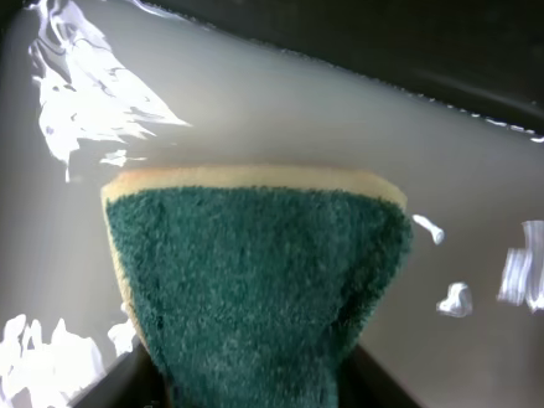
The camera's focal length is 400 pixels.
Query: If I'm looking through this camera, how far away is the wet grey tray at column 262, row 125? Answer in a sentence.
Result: It's about 4 inches away.
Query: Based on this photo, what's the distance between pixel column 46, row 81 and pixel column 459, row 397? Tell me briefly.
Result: roughly 5 inches
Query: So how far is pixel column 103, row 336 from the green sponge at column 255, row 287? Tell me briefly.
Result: About 2 inches.
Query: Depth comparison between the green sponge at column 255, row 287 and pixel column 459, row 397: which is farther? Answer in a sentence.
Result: It would be pixel column 459, row 397.
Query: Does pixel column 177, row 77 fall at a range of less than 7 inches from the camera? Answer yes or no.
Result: yes
